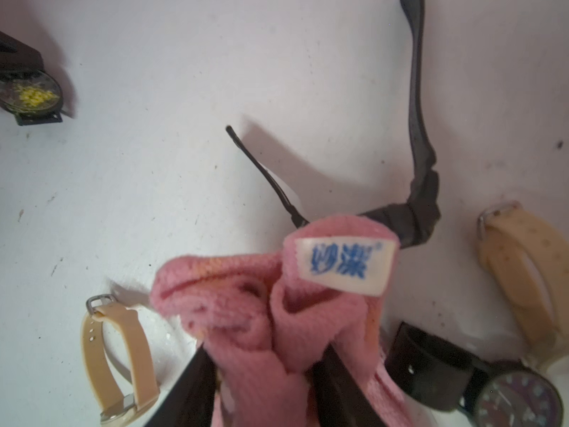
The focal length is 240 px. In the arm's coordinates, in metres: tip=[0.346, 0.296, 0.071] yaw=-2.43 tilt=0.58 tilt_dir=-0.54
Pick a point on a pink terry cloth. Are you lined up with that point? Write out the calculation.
Pink terry cloth: at (267, 319)
Going straight down, the gripper lands at: (286, 308)
Error right in the picture: about 0.004 m
Error up in the picture: about 0.018 m (measured parallel to the ground, though from here the point appears below the landing spot)
Picture right, in the arm's axes = (cos(yaw), sin(yaw)) = (cos(-2.43), sin(-2.43)) = (-0.757, -0.653)
Picture up, in the arm's axes = (-sin(yaw), cos(yaw)) = (0.653, -0.757)
Move = error right * picture right + error up * picture up = 0.004 * (-0.757, -0.653) + 0.018 * (0.653, -0.757) = (0.009, -0.016) m
Target = tip + move = (0.346, 0.296) + (0.009, -0.016) = (0.355, 0.280) m
Length of the move = sqrt(0.009^2 + (-0.016)^2) = 0.018 m
Lined up (within 0.02 m)? 0.018 < 0.02, so yes
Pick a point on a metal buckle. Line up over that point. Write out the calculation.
Metal buckle: at (497, 209)
Going straight down, the gripper lands at: (286, 308)
Error right in the picture: about 0.102 m
Error up in the picture: about 0.054 m
Picture right, in the arm's axes = (cos(yaw), sin(yaw)) = (cos(-2.43), sin(-2.43)) = (-0.757, -0.653)
Picture up, in the arm's axes = (-sin(yaw), cos(yaw)) = (0.653, -0.757)
Move = error right * picture right + error up * picture up = 0.102 * (-0.757, -0.653) + 0.054 * (0.653, -0.757) = (-0.042, -0.107) m
Target = tip + move = (0.346, 0.296) + (-0.042, -0.107) = (0.304, 0.189) m
Length of the move = sqrt((-0.042)^2 + (-0.107)^2) = 0.115 m
Lined up to begin with (within 0.02 m)? 0.115 >= 0.02, so no
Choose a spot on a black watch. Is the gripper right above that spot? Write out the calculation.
Black watch: at (502, 395)
Going straight down, the gripper lands at: (286, 308)
Error right in the picture: about 0.106 m
Error up in the picture: about -0.028 m
Picture right, in the arm's axes = (cos(yaw), sin(yaw)) = (cos(-2.43), sin(-2.43)) = (-0.757, -0.653)
Picture up, in the arm's axes = (-sin(yaw), cos(yaw)) = (0.653, -0.757)
Move = error right * picture right + error up * picture up = 0.106 * (-0.757, -0.653) + (-0.028) * (0.653, -0.757) = (-0.099, -0.048) m
Target = tip + move = (0.346, 0.296) + (-0.099, -0.048) = (0.247, 0.248) m
Length of the move = sqrt((-0.099)^2 + (-0.048)^2) = 0.110 m
Lined up (within 0.02 m)? 0.110 >= 0.02, so no
